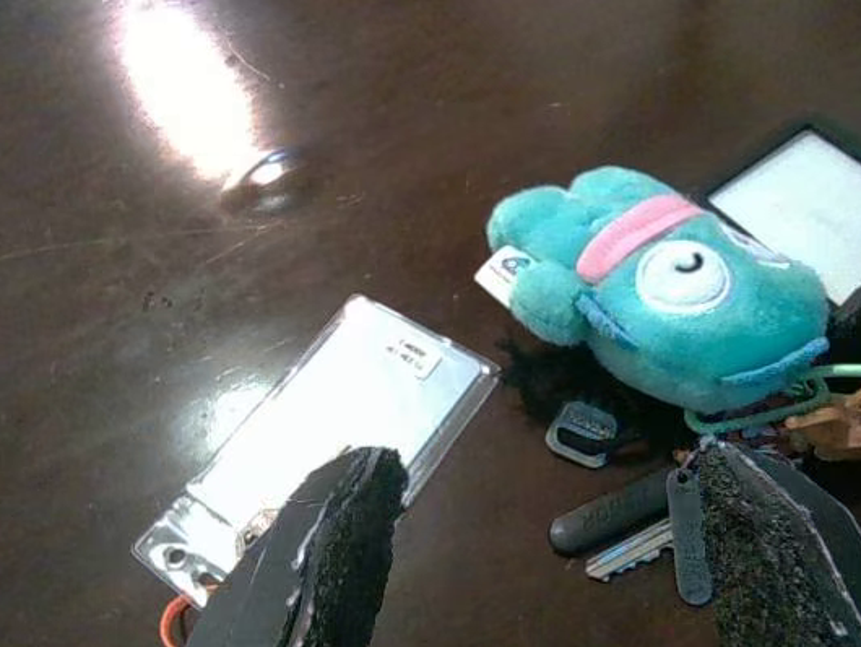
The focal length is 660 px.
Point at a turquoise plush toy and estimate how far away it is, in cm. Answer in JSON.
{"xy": [687, 309], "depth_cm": 17.3}
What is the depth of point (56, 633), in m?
0.196
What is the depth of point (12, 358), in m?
0.263
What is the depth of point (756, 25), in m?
0.302
